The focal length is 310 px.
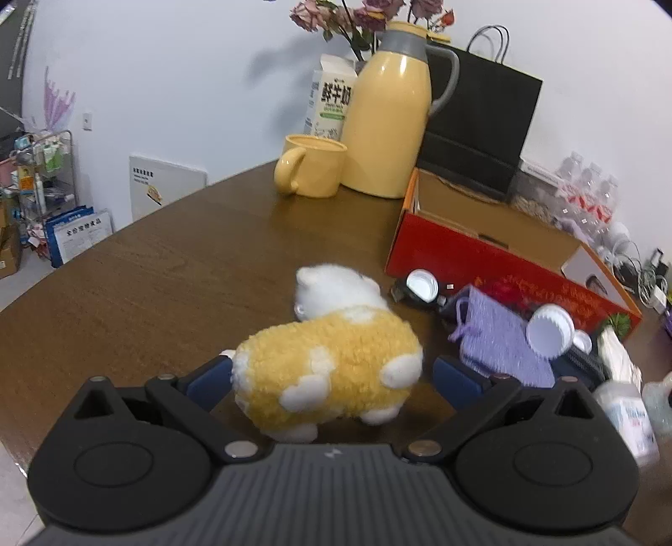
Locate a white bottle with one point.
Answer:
(626, 416)

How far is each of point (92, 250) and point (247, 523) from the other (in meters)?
0.326

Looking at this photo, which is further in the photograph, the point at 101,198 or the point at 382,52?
the point at 101,198

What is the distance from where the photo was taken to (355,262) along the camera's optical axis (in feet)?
1.078

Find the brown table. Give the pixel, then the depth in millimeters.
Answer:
(168, 286), 239 millimeters

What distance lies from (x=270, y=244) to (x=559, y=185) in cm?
55.0

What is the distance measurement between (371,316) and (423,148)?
561mm

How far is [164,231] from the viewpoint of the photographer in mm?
306

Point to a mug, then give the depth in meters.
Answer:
(311,172), 0.432 meters

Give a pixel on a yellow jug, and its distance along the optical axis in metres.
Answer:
[387, 114], 0.443 metres

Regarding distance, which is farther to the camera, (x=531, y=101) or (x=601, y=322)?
(x=531, y=101)

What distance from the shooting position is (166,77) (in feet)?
2.571

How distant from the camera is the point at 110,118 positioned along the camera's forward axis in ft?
3.068

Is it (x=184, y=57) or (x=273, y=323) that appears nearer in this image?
(x=273, y=323)

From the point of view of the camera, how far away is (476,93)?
1.649 feet

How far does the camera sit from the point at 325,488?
0.158 feet

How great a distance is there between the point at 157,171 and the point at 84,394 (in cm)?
116.3

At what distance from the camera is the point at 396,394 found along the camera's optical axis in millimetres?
136

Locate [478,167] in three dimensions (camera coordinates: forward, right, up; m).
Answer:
(0.568, 0.295, 0.233)

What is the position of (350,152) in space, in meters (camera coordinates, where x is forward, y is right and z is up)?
(0.497, 0.026, 0.215)

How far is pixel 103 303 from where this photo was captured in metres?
0.203
